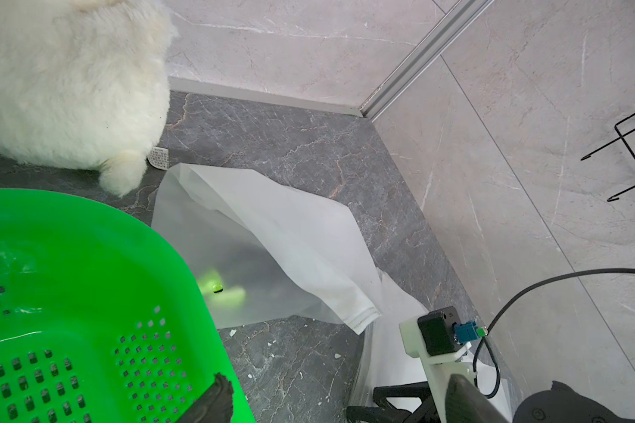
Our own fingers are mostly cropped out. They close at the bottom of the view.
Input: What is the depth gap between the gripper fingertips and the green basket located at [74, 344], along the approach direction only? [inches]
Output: 2.9
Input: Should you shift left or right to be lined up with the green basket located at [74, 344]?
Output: left
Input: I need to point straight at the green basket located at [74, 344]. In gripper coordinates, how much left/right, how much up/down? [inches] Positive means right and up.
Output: -6.7, -2.2
